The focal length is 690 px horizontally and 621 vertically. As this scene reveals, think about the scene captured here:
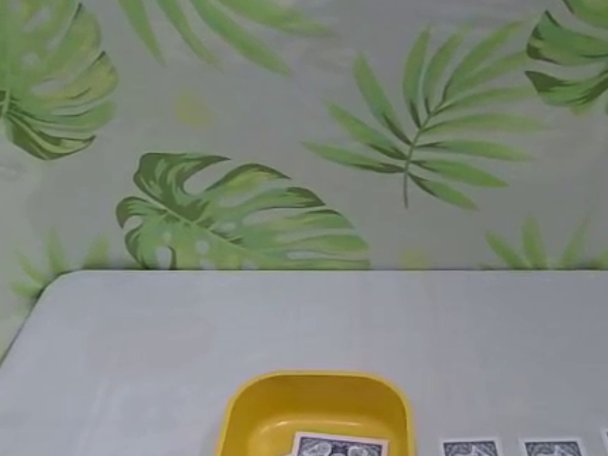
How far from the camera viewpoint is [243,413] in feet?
2.092

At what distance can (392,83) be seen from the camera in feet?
2.108

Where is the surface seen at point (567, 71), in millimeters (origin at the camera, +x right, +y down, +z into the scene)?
(244, -162, 631)

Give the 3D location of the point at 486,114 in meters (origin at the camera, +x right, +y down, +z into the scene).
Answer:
(0.179, -0.124, 0.667)

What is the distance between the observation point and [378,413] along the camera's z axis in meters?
0.638

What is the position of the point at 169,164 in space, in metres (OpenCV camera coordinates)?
(-0.151, -0.080, 0.763)

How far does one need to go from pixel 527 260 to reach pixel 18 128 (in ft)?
1.953

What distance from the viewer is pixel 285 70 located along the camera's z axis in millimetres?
645

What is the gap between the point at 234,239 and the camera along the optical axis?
0.820 m

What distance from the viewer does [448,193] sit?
0.745 metres

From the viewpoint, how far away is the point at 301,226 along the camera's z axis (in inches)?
31.49

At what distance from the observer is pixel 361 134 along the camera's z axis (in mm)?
688

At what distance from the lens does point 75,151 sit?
756 millimetres

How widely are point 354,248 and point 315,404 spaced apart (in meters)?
0.246

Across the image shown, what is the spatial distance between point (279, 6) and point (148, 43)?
0.144 m
